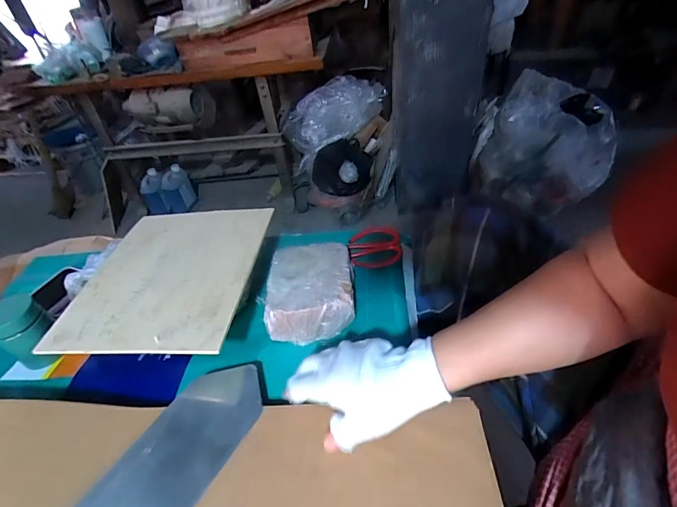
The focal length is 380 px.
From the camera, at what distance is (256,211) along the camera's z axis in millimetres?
613

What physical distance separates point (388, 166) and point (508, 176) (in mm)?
508

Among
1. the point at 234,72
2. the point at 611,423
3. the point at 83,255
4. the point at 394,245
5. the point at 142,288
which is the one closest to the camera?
the point at 611,423

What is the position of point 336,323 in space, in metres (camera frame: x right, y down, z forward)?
(-0.002, 0.090, 0.490)

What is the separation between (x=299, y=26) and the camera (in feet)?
4.919

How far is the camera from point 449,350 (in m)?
0.347

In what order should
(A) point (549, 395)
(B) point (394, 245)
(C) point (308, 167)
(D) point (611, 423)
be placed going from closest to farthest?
(D) point (611, 423) < (A) point (549, 395) < (B) point (394, 245) < (C) point (308, 167)

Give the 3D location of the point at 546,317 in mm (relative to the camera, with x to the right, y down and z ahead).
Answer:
(180, 55, 328)

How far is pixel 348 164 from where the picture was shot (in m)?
1.834

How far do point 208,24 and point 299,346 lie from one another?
1.511 meters

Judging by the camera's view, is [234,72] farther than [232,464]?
Yes

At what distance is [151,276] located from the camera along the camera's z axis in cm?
53.0

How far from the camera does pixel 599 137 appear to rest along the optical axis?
138.3cm

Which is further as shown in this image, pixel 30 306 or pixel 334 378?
pixel 30 306

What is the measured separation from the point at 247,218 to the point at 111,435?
1.106ft

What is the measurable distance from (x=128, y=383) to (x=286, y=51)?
1.410 metres

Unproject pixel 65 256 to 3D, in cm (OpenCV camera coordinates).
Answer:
(-54.1, 0.6, 75.3)

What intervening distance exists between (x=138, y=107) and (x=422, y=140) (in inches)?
50.15

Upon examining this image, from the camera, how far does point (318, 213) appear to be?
201.5 cm

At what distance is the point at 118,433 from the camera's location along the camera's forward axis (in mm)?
404

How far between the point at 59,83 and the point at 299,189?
1.143m

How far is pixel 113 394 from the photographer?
0.478m

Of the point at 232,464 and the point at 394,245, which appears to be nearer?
the point at 232,464
